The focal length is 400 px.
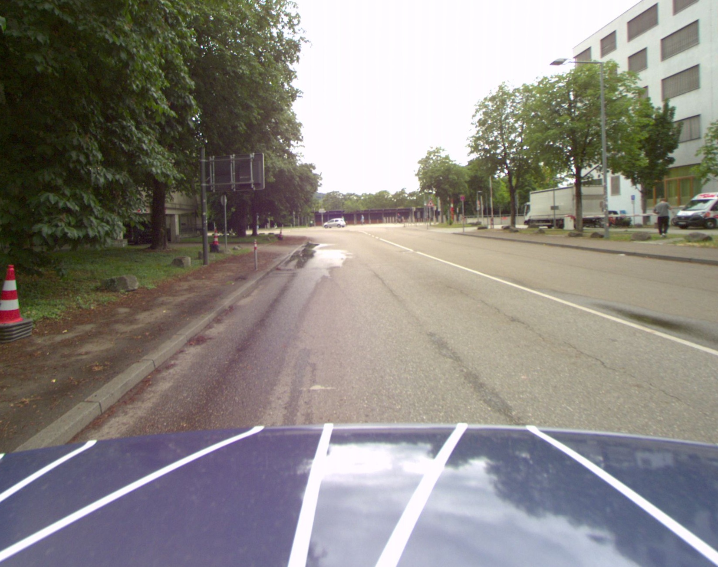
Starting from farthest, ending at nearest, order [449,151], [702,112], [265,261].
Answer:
[449,151] > [702,112] > [265,261]

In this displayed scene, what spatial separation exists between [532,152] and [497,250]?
11.4m

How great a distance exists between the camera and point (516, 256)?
1571 cm

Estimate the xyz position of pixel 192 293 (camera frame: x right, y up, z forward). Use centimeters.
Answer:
(-395, -21, 914)

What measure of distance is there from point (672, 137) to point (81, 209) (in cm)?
3827

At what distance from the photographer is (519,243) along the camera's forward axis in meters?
21.4

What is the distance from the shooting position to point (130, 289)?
27.3 ft

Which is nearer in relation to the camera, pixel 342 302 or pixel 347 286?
pixel 342 302

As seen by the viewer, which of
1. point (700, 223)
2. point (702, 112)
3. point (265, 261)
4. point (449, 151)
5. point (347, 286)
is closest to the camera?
point (347, 286)

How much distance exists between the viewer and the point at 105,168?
755 centimetres

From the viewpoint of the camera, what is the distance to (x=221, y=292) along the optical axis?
9.26 meters

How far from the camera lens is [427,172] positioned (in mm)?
45702

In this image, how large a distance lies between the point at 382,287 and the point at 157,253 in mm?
10954

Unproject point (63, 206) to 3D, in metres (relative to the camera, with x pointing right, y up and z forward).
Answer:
(-5.06, 1.31, 6.26)

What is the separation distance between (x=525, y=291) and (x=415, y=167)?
46.9 metres

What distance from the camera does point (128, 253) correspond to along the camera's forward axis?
16108 mm

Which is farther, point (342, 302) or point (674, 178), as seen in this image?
point (674, 178)

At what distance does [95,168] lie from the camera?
6.11 metres

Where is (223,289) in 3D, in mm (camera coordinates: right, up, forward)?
(-3376, -126, 9640)

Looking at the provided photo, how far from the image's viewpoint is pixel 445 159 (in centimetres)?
4611

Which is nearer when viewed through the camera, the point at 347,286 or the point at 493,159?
the point at 347,286

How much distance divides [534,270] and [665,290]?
3.58 meters

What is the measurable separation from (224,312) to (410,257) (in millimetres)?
11140
